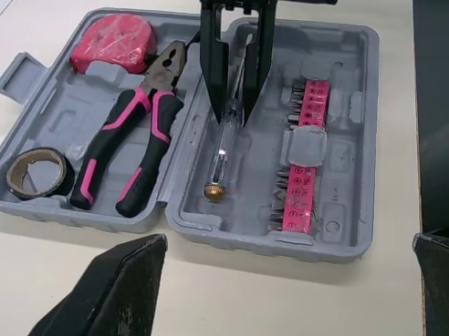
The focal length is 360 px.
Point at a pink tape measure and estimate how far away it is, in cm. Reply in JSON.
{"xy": [109, 45], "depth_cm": 28.3}
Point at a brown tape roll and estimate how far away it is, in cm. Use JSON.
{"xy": [38, 154], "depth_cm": 24.4}
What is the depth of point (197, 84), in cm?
26.0
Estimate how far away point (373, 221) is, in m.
0.221
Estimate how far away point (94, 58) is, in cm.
28.0
